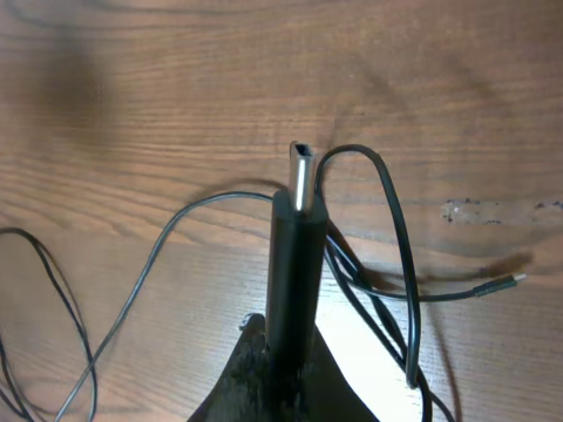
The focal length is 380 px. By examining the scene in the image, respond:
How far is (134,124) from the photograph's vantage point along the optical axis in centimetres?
36.5

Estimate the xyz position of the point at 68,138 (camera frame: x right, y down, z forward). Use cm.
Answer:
(-22.7, -7.7, 39.9)

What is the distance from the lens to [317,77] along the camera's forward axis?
294 mm

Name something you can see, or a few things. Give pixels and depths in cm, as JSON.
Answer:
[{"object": "plug", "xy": [293, 245], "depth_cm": 6.9}]

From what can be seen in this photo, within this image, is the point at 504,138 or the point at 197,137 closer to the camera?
the point at 504,138

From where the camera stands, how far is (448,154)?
0.27m

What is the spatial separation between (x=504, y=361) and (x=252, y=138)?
24.9 centimetres

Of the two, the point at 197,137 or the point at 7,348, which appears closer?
the point at 197,137

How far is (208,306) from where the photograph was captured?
35.1 cm

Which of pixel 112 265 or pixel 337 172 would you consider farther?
pixel 112 265

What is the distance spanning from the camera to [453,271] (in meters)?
0.27

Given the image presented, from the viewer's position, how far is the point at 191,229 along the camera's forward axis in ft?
1.15

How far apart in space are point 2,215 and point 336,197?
41.2cm

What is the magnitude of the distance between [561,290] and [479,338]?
6.1 cm

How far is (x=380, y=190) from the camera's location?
0.933 ft

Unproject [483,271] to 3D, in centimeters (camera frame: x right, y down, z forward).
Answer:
(13.9, 4.2, 26.3)

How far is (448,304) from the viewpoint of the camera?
0.27m

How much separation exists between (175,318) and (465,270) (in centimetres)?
25.9
